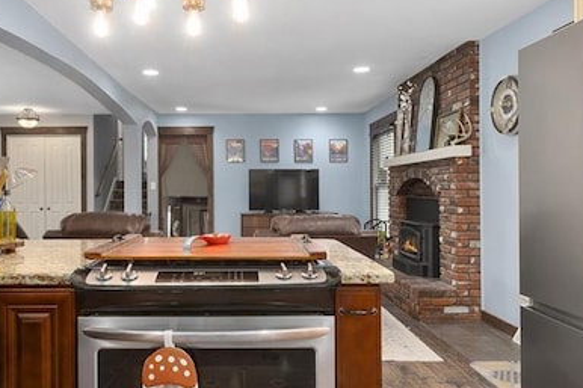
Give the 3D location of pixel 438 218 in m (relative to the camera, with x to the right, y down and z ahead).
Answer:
(1.52, 0.25, 5.22)

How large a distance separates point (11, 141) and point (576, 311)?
9.01 meters

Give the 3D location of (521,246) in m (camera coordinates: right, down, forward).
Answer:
(0.98, 0.23, 2.18)

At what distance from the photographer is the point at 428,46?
4533 millimetres

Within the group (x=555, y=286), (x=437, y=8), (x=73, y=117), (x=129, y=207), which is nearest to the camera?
(x=555, y=286)

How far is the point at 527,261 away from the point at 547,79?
0.75 meters

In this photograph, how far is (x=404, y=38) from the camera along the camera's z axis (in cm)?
426

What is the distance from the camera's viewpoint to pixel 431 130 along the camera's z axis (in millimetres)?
5261

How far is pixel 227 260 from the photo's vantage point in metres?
1.60

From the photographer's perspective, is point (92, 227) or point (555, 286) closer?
point (555, 286)

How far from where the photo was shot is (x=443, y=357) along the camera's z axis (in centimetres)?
353

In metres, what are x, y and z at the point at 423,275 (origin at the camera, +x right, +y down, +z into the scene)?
(1.35, 0.85, 5.15)

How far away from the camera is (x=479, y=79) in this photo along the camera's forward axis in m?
4.47

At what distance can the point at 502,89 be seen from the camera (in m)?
4.01

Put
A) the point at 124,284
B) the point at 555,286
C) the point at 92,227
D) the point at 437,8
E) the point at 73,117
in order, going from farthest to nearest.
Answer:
the point at 73,117 > the point at 92,227 > the point at 437,8 > the point at 555,286 > the point at 124,284

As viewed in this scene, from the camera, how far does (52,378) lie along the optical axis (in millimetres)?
1475

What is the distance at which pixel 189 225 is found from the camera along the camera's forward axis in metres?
9.31

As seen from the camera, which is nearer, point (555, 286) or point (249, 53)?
point (555, 286)

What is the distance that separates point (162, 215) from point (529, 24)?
6651 millimetres

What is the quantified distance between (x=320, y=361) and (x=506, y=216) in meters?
3.02

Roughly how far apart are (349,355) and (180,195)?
8554mm

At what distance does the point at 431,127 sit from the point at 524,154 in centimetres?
320

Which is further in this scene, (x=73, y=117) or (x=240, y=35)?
(x=73, y=117)
